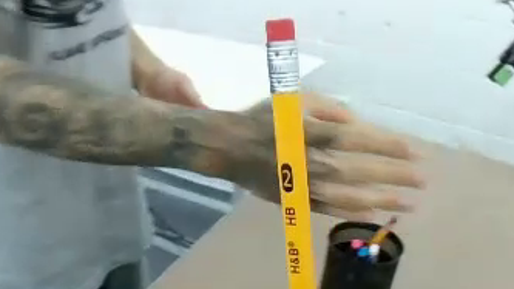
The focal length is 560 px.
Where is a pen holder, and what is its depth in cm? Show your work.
Position in the image: (355, 285)
Opposite edges: (322, 272), (391, 284)
Apparent size = sqrt((391 - 322)**2 + (284 - 272)**2) = 70 px
Real size ~ 7.3 cm
Depth = focal length * real size / apparent size = 560 * 7.3 / 70 = 58.4 cm
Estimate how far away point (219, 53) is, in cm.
147.8
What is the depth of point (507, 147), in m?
1.973
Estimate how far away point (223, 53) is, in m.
1.483
